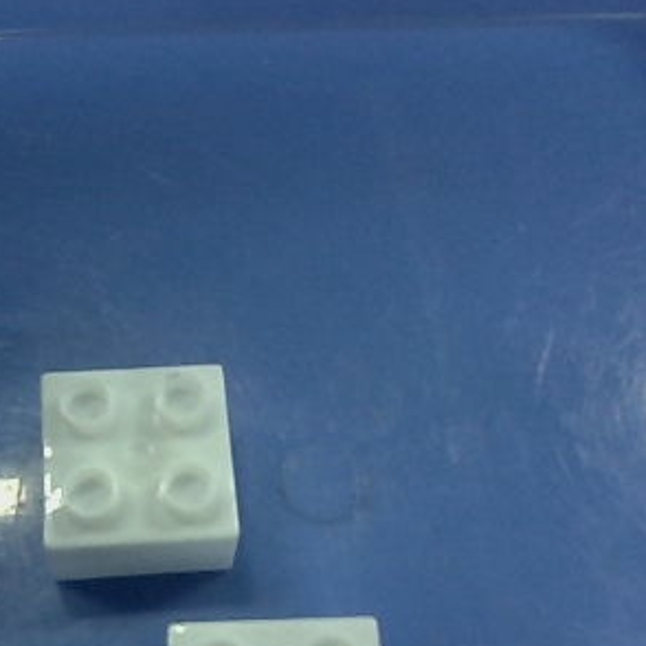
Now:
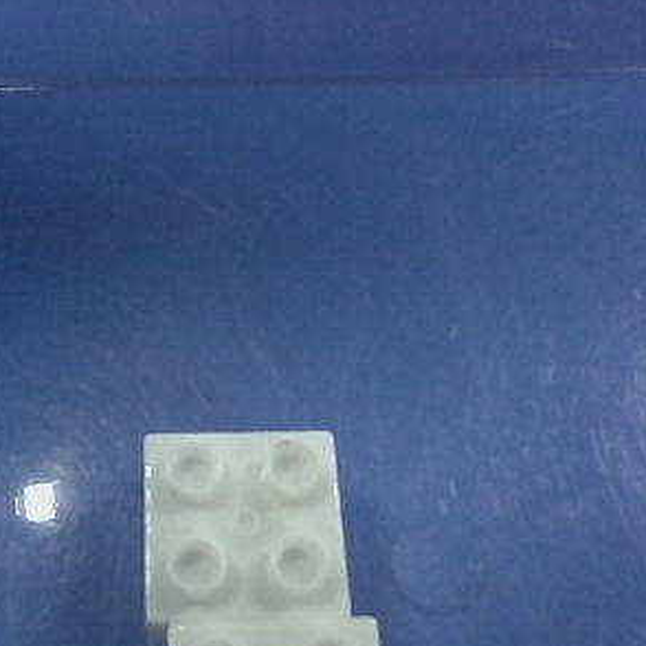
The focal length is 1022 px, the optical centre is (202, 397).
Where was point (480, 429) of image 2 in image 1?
[372, 363]
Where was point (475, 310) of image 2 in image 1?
[371, 252]
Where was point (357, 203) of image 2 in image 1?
[259, 152]
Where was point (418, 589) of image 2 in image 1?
[310, 514]
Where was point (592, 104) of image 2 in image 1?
[488, 56]
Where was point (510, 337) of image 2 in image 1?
[404, 276]
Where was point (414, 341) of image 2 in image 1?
[311, 282]
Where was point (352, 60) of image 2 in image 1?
[256, 16]
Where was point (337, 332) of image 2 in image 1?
[237, 275]
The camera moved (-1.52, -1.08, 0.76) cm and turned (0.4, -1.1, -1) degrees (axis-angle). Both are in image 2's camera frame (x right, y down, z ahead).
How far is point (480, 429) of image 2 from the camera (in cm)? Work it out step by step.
In image 1: (372, 363)
Lens distortion: small
Corrected for the turn = (372, 363) rotated by (-0.4, 1.1, 1) degrees = (393, 373)
Shift in x = 393 − 480 = -87 px
Pixels from centre = 393 − 202 = 191 px
Depth = (focal length × move right − pixels from centre × move ahead) ÷ shift = (1022 × (-1.52) − 191 × 0.76) ÷ (-87) = (-1553.44 − 145.16) ÷ (-87) = -1698.6 ÷ (-87) = 19.5 cm
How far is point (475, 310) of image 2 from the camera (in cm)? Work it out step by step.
In image 1: (371, 252)
Lens distortion: small
Corrected for the turn = (371, 252) rotated by (-0.4, 1.1, 1) degrees = (394, 262)
Shift in x = 394 − 475 = -81 px
Pixels from centre = 394 − 202 = 192 px
Depth = (focal length × move right − pixels from centre × move ahead) ÷ shift = (1022 × (-1.52) − 192 × 0.76) ÷ (-81) = (-1553.44 − 145.92) ÷ (-81) = -1699.36 ÷ (-81) = 21.0 cm
